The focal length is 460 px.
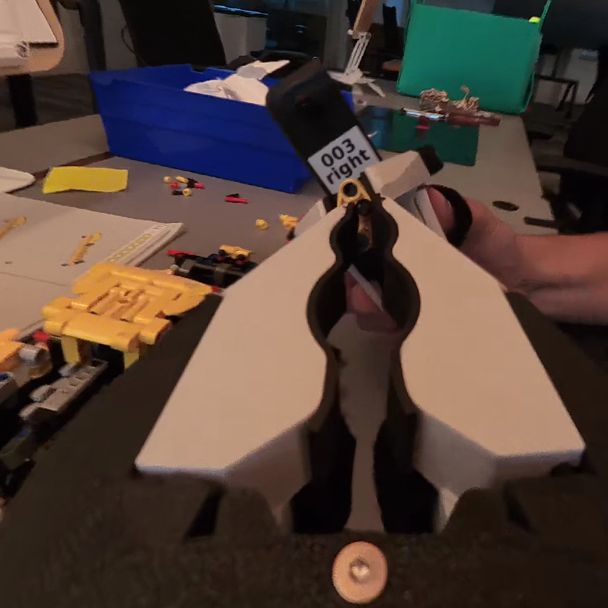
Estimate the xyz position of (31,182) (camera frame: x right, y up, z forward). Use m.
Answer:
(-0.288, 0.138, 0.538)

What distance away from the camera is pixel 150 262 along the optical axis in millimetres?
414

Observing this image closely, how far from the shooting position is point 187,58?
1435mm

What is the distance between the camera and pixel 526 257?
11.14 inches

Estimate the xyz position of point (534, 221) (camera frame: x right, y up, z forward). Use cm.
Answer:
(29.4, 10.6, 53.8)

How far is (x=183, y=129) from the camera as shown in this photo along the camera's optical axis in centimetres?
57.1

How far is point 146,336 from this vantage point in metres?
0.227

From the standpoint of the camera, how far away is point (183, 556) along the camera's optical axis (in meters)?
0.057

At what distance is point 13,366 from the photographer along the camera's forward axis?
0.248 m

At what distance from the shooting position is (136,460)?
0.072 meters

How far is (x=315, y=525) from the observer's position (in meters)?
0.220

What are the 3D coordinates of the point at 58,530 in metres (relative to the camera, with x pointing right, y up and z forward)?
(-0.029, -0.027, 0.066)
